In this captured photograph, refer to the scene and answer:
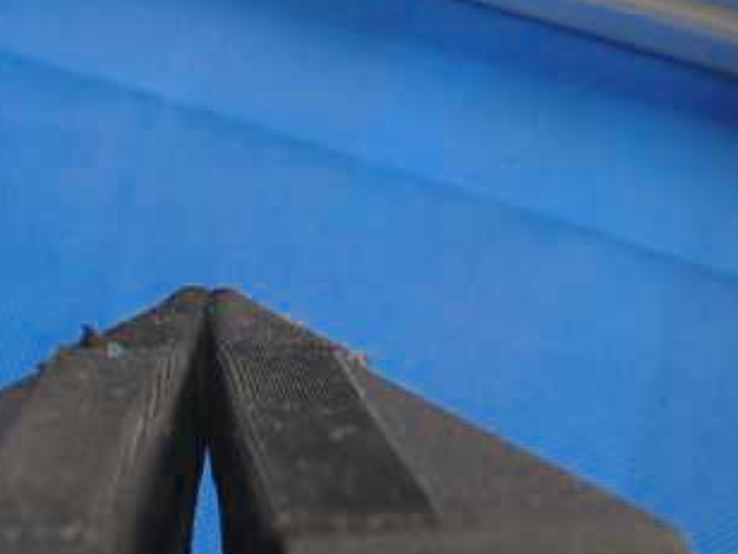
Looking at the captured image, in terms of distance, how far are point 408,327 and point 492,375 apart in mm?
17

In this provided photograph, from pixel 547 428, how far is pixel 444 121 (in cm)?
7.3

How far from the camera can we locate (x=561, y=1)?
32.6 cm

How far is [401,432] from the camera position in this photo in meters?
0.098

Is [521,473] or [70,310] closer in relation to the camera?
[521,473]

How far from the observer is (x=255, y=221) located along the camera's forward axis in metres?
0.292

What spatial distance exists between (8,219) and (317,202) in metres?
0.060

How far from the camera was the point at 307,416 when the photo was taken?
0.102m

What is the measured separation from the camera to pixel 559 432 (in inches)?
10.78

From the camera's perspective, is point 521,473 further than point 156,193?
No

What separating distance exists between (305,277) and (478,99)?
61mm

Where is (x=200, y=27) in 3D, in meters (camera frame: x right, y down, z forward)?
(-0.036, -0.053, 0.322)

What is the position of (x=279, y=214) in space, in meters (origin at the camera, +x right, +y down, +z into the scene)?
(-0.017, -0.012, 0.294)

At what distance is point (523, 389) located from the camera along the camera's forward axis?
0.913ft

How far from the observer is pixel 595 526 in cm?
7.7

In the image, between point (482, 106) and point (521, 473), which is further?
point (482, 106)

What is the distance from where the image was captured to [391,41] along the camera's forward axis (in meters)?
0.327

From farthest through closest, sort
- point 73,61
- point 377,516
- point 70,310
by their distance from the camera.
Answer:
point 73,61 → point 70,310 → point 377,516

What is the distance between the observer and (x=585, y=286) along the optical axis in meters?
0.295

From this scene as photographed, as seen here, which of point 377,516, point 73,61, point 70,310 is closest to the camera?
point 377,516

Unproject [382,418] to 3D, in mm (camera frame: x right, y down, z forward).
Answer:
(1, 9, 101)

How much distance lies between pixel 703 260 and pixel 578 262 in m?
0.025

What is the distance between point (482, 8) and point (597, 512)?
26.7 cm
